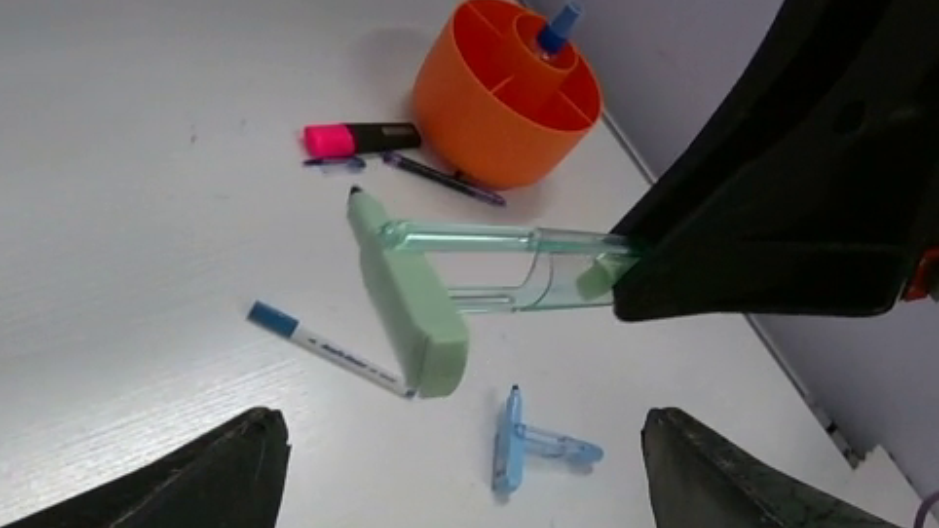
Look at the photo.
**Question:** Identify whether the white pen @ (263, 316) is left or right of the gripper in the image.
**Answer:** left

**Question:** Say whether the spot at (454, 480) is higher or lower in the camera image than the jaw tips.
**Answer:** lower

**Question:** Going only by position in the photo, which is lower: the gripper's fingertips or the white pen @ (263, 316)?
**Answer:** the gripper's fingertips

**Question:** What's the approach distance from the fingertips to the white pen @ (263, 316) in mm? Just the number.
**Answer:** 238

